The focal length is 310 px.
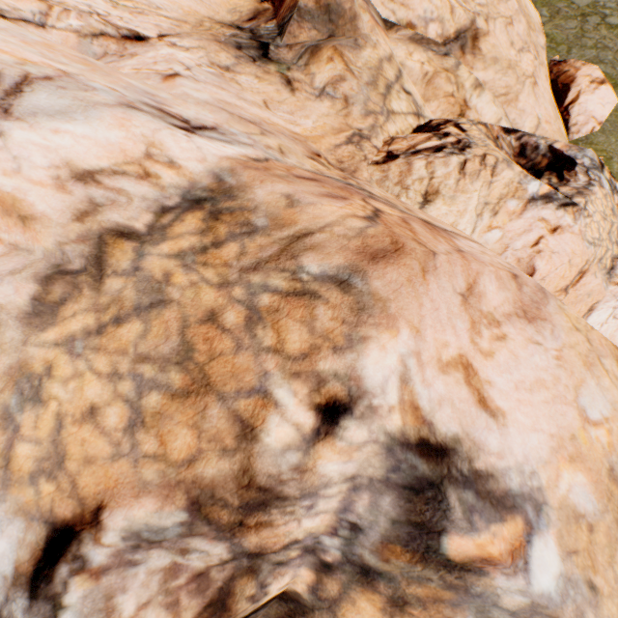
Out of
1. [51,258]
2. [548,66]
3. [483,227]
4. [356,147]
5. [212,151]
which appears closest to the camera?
[51,258]

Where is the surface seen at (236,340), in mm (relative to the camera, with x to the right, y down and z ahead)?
(-534, 230, 2264)

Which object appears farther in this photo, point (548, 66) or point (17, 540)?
point (548, 66)

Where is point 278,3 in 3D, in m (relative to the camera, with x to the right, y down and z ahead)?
(-0.91, -9.12, 9.22)

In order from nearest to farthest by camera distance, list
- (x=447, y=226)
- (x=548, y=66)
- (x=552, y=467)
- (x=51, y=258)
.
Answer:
(x=552, y=467), (x=51, y=258), (x=447, y=226), (x=548, y=66)

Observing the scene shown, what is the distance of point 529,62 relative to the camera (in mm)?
11477

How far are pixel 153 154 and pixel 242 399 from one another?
8.98ft

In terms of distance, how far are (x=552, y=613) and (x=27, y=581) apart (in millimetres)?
3309

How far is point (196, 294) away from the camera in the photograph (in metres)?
2.50

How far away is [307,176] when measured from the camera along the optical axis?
3.95 m

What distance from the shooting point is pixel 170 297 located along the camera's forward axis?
252cm

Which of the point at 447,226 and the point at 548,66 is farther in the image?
the point at 548,66

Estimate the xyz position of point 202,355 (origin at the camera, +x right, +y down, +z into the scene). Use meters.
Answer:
(-0.77, 0.34, 2.24)

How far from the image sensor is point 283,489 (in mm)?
2055

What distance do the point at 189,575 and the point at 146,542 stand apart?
0.49m

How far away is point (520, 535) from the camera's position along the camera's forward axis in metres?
2.09

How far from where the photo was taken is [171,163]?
326 centimetres

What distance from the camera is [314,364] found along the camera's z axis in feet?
7.14

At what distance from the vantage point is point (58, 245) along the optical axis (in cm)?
269

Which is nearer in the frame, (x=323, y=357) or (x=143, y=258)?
(x=323, y=357)

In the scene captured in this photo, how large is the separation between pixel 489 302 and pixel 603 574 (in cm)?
215

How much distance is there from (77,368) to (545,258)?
7.18 metres

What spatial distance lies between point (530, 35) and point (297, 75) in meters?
11.9
